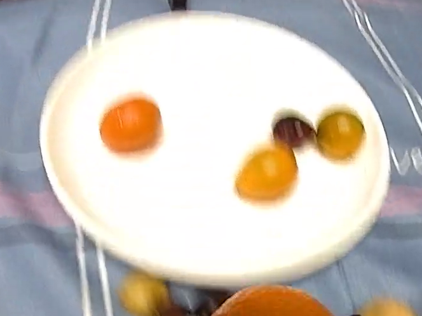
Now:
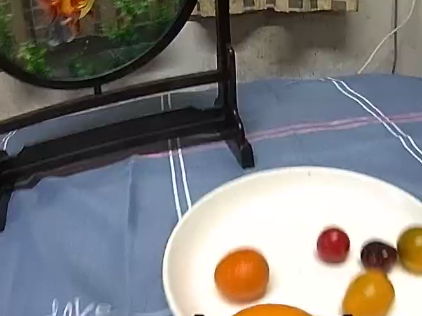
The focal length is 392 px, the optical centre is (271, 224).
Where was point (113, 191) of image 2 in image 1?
[27, 24]
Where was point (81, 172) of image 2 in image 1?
[1, 2]
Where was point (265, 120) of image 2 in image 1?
out of view
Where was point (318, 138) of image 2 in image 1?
out of view
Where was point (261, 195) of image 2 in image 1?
[178, 40]
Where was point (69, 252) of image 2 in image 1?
out of view
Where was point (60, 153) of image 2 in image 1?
out of view
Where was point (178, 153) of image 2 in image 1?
out of view
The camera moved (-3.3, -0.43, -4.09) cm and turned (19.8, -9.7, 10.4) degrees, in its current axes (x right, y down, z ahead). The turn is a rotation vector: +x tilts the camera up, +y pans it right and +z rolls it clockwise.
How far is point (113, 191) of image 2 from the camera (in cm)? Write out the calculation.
Same point in image 1: (27, 24)
Lens distortion: too large to triangulate
Depth ≈ 44.7 cm
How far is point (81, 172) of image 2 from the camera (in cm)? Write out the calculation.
Same point in image 1: (1, 2)
Lens distortion: too large to triangulate
Depth ≈ 48.9 cm
